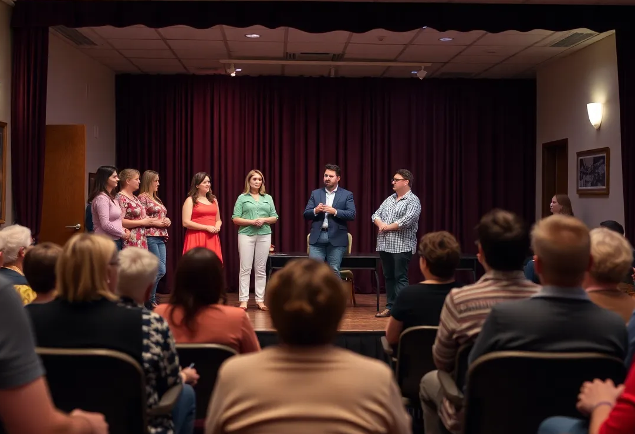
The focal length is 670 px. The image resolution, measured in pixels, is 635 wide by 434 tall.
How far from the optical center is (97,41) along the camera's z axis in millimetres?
7103

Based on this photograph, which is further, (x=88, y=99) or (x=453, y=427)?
(x=88, y=99)

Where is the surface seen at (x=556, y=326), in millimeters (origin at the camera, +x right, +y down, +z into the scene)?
(673, 308, 1880)

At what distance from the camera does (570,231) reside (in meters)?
1.94

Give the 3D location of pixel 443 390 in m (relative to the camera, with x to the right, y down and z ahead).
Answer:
(0.42, 0.57, 2.21)

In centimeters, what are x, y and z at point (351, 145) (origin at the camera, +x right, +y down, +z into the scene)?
(48, -99, 925)

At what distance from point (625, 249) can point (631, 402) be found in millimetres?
1260

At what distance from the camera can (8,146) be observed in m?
5.70

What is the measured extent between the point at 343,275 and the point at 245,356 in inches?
245

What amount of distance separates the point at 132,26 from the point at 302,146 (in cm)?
344

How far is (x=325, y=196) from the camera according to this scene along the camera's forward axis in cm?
665

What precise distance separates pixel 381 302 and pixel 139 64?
13.9ft

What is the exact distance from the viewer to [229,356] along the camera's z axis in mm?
2294

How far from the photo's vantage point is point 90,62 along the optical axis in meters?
7.94

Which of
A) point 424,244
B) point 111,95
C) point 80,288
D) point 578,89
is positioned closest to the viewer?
point 80,288

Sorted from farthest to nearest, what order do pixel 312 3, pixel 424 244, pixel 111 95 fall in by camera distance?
pixel 111 95 > pixel 312 3 > pixel 424 244

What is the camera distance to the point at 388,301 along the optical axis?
6.33 meters

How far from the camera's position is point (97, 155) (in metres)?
8.20

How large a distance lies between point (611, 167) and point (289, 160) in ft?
13.7

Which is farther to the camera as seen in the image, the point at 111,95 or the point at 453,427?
the point at 111,95

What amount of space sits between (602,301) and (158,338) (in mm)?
1550

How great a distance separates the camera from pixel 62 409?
1.90m
